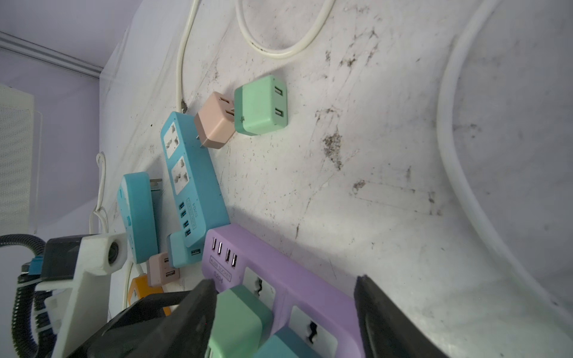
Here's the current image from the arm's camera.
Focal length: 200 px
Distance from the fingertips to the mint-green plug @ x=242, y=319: 6.5 centimetres.
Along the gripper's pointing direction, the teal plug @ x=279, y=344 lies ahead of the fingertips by 0.5 centimetres.
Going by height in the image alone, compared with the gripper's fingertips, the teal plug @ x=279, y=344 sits lower.
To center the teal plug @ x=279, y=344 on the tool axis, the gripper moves 0.1 centimetres to the left and 5.7 centimetres down.
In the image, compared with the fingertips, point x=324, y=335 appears lower.
